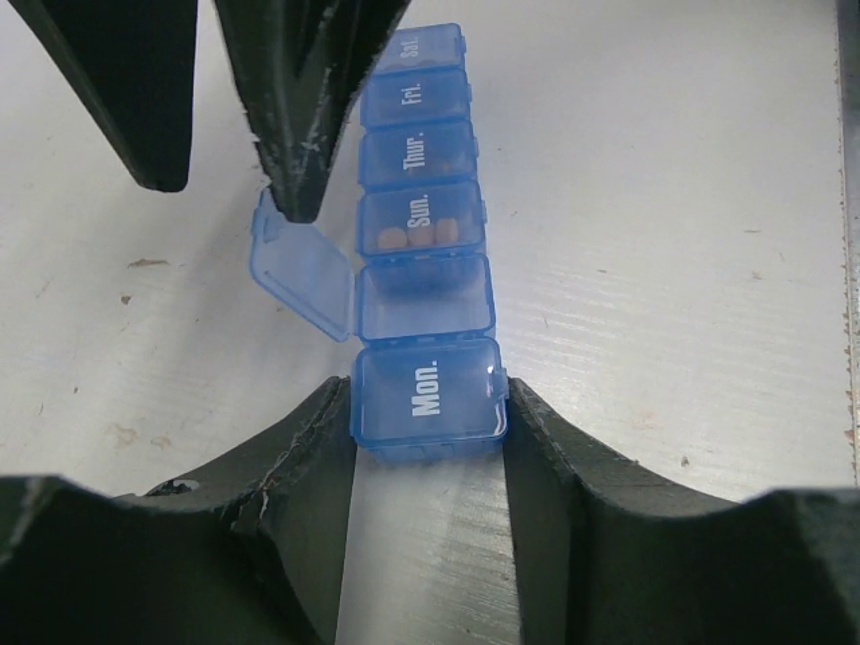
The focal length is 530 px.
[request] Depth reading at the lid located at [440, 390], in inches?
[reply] 5.2
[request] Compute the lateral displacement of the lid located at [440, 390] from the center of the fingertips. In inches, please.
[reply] 0.1 right
